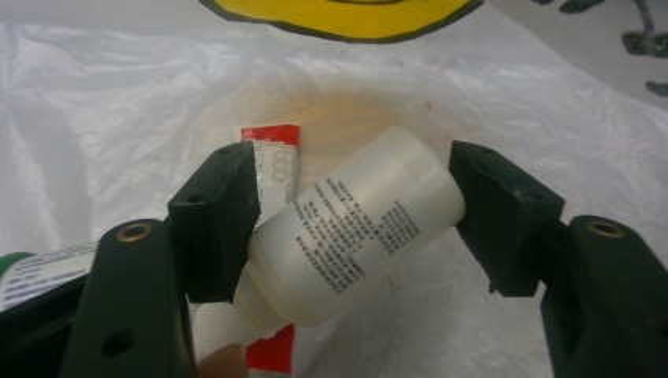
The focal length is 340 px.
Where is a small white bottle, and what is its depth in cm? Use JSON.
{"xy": [377, 210], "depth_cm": 8.1}
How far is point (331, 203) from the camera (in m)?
0.085
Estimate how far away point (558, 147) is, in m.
0.180
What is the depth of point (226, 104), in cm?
18.2
